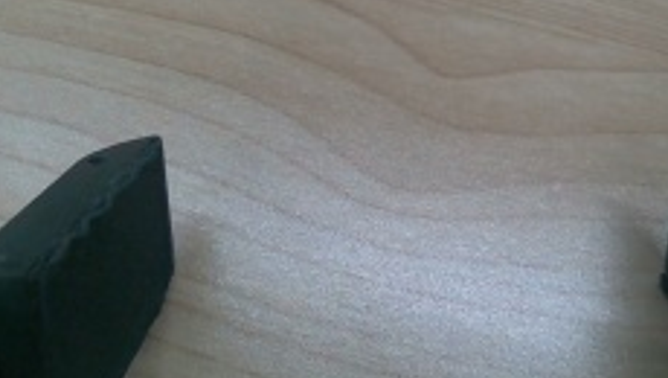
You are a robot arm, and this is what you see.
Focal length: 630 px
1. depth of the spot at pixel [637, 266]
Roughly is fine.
It's 0.10 m away.
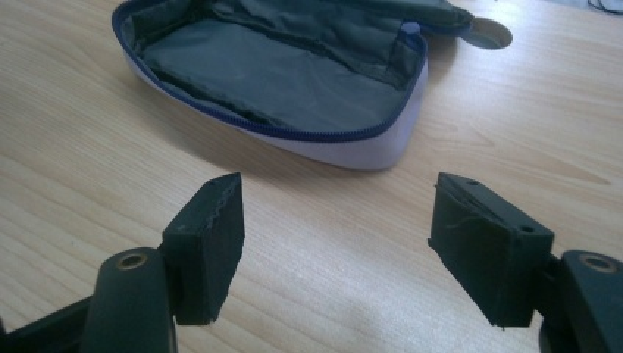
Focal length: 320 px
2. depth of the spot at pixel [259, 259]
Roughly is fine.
It's 0.17 m away.
